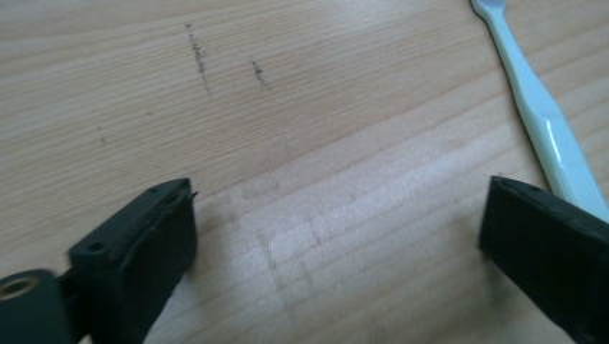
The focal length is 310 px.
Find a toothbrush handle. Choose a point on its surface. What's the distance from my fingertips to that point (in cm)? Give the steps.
Where the fingertips would meet: at (331, 192), depth ≈ 11.4 cm
Toothbrush handle: at (553, 136), depth ≈ 10.3 cm
Ahead = object depth - fingertip depth = 10.3 - 11.4 = -1.1 cm
Right of the fingertips ≈ 7.4 cm
Down from the fingertips ≈ -1.9 cm
Straight-line distance = √(ahead² + right² + down²) = √((-1.1)² + 7.4² + (-1.9)²) = 7.7 cm
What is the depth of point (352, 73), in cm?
12.4
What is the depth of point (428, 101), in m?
0.118
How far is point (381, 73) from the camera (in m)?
0.123
